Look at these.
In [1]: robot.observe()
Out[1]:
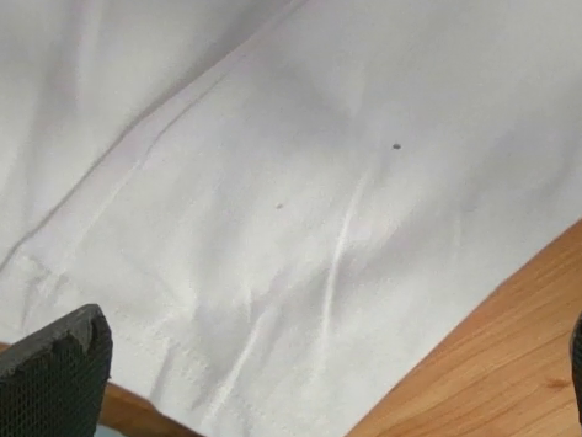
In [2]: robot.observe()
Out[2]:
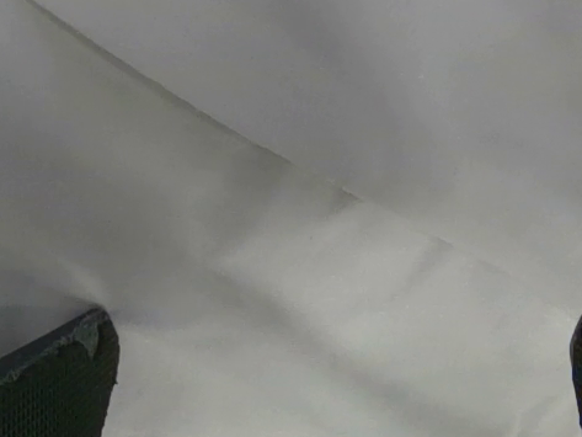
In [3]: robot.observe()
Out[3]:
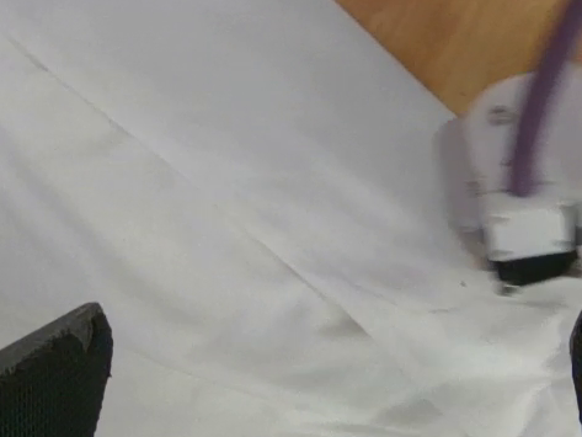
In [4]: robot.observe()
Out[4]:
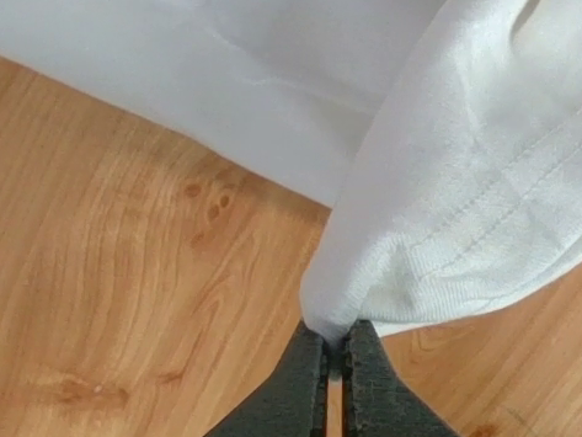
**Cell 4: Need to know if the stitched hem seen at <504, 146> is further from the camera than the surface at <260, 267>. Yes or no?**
No

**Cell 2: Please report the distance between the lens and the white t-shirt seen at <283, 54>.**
About 0.150 metres from the camera.

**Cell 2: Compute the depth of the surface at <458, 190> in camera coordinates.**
It's about 0.191 metres away.

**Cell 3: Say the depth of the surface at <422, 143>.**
That's 0.365 metres.

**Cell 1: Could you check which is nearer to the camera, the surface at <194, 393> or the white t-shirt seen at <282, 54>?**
I'd say the white t-shirt seen at <282, 54>.

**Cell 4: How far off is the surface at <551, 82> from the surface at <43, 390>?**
The distance is about 0.219 metres.

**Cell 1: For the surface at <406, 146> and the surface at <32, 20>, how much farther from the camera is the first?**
0.029 metres, approximately.

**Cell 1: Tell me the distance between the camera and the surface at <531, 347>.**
The camera is 0.269 metres from the surface at <531, 347>.

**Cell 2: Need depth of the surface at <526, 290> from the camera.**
0.225 metres, roughly.

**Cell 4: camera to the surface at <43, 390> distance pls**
Around 0.294 metres.

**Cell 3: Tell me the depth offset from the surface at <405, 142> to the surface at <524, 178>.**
Depth difference is -0.185 metres.

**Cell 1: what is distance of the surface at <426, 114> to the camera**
Estimated at 0.203 metres.

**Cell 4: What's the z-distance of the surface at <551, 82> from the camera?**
Around 0.149 metres.

